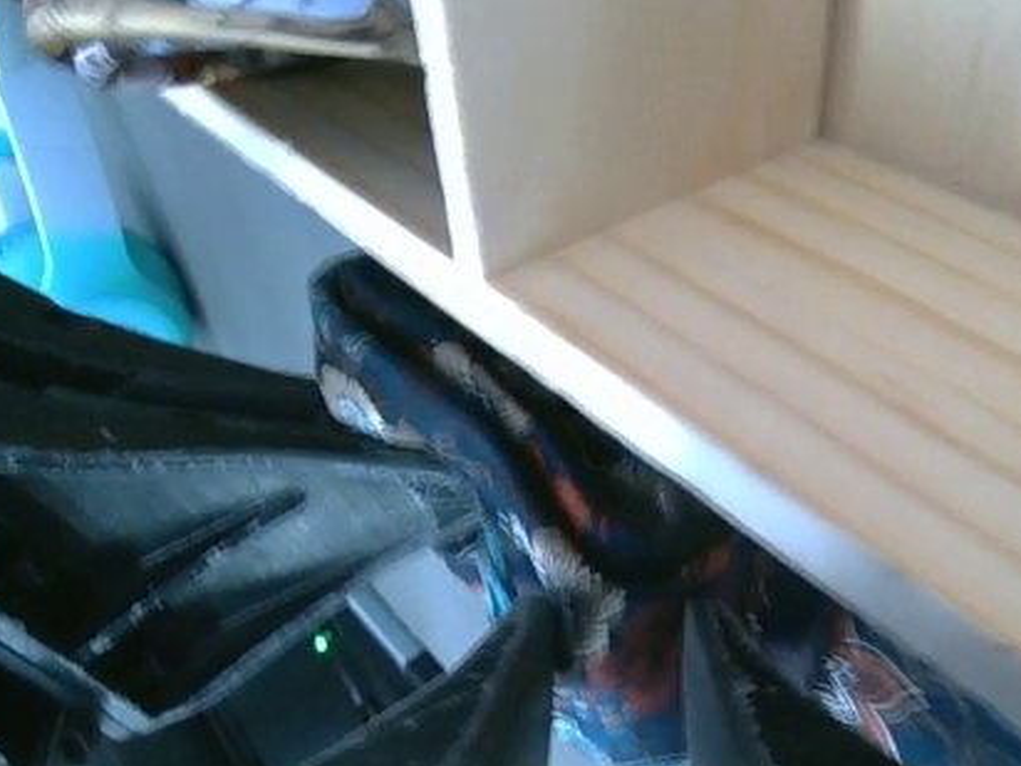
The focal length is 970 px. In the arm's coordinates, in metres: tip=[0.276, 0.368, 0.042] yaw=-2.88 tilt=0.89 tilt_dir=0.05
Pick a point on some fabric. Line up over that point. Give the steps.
Fabric: at (588, 524)
Going straight down, the gripper lands at: (617, 613)
Error right in the picture ≈ -0.004 m
Error up in the picture ≈ 0.017 m
Picture right, in the arm's axes = (cos(yaw), sin(yaw)) = (cos(-2.88), sin(-2.88)) = (-0.966, -0.259)
Picture up, in the arm's axes = (-sin(yaw), cos(yaw)) = (0.259, -0.966)
Move = error right × picture right + error up × picture up = -0.004 × (-0.966, -0.259) + 0.017 × (0.259, -0.966) = (0.008, -0.015) m
New position = tip + move = (0.276, 0.368) + (0.008, -0.015) = (0.284, 0.353) m
Distance to move = √(0.008² + (-0.015)²) = 0.017 m
Already lined up (within 0.02 m)? 0.017 < 0.02, so yes
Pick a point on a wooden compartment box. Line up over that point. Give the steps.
Wooden compartment box: at (816, 174)
Going straight down, the gripper lands at: (617, 613)
Error right in the picture ≈ 0.015 m
Error up in the picture ≈ 0.071 m
Picture right, in the arm's axes = (cos(yaw), sin(yaw)) = (cos(-2.88), sin(-2.88)) = (-0.966, -0.259)
Picture up, in the arm's axes = (-sin(yaw), cos(yaw)) = (0.259, -0.966)
Move = error right × picture right + error up × picture up = 0.015 × (-0.966, -0.259) + 0.071 × (0.259, -0.966) = (0.004, -0.072) m
New position = tip + move = (0.276, 0.368) + (0.004, -0.072) = (0.280, 0.296) m
Distance to move = √(0.004² + (-0.072)²) = 0.072 m
Already lined up (within 0.02 m)? 0.072 ≥ 0.02, so no
